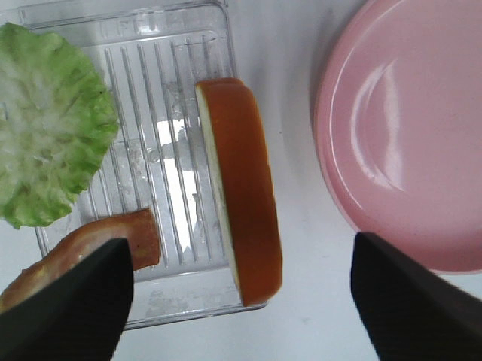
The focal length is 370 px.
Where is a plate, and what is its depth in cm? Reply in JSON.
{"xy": [399, 110], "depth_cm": 26.5}
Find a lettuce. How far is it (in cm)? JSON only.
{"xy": [59, 125], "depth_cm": 23.7}
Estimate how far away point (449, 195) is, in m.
0.277
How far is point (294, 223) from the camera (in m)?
0.280
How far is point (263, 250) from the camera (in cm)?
13.7
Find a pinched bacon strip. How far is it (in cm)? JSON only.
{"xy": [136, 227], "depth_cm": 26.9}
